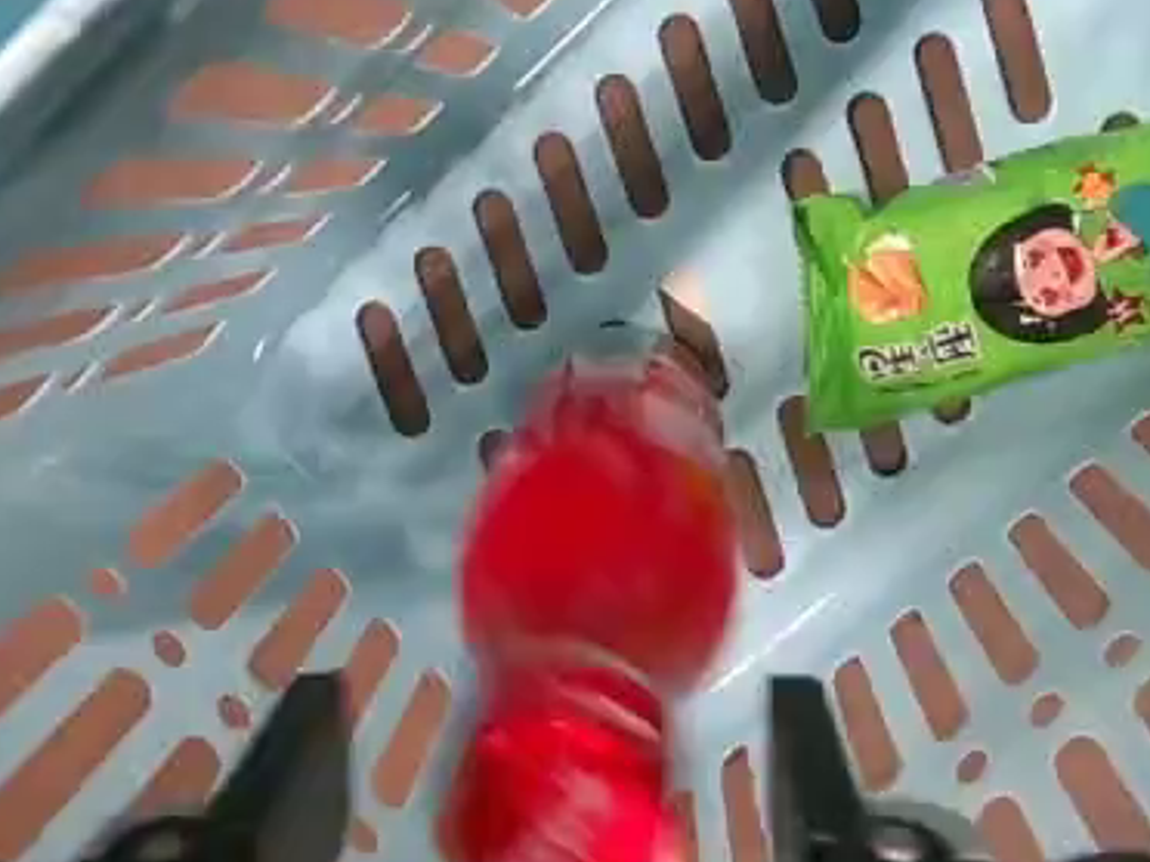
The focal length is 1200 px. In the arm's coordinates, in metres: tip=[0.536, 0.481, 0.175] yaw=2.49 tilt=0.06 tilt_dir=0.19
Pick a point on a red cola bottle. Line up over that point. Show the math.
Red cola bottle: at (585, 594)
Going straight down, the gripper lands at: (563, 720)
Gap right in the image ≈ 0.000 m
Gap up in the image ≈ 0.000 m
Image right, in the arm's axes = (cos(yaw), sin(yaw)) = (cos(2.49), sin(2.49)) = (-0.795, 0.606)
Image up, in the arm's axes = (-sin(yaw), cos(yaw)) = (-0.606, -0.795)
Move = gap right × image right + gap up × image up = 0.000 × (-0.795, 0.606) + 0.000 × (-0.606, -0.795) = (0.000, 0.000) m
Target = tip + move = (0.536, 0.481) + (0.000, 0.000) = (0.536, 0.481) m
Distance to move = √(0.000² + 0.000²) = 0.000 m
Already lined up (within 0.02 m)? 0.000 < 0.02, so yes
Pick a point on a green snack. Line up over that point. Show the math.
Green snack: at (1052, 264)
Going straight down, the gripper lands at: (563, 720)
Gap right in the image ≈ 0.101 m
Gap up in the image ≈ 0.042 m
Image right, in the arm's axes = (cos(yaw), sin(yaw)) = (cos(2.49), sin(2.49)) = (-0.795, 0.606)
Image up, in the arm's axes = (-sin(yaw), cos(yaw)) = (-0.606, -0.795)
Move = gap right × image right + gap up × image up = 0.101 × (-0.795, 0.606) + 0.042 × (-0.606, -0.795) = (-0.106, 0.028) m
Target = tip + move = (0.536, 0.481) + (-0.106, 0.028) = (0.430, 0.509) m
Distance to move = √((-0.106)² + 0.028²) = 0.110 m
Already lined up (within 0.02 m)? 0.110 ≥ 0.02, so no
